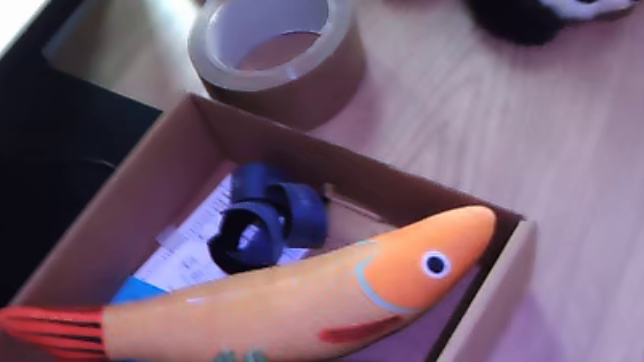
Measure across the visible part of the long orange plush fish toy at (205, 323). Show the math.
Physical size ≈ 20.7 cm
Edges: (54, 357), (471, 266)
Apparent size = √((471 − 54)² + (357 − 266)²) = 427 px
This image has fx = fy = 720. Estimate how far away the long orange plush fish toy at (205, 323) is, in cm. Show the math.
Depth = focal length × physical size ÷ apparent size = 720 × 20.7 ÷ 427 = 34.9 cm
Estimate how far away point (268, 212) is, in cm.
38.2
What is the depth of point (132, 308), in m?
0.366
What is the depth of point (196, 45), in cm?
45.8
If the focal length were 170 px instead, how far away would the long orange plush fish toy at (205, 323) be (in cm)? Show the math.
Depth = focal length × physical size ÷ apparent size = 170 × 20.7 ÷ 427 = 8.2 cm
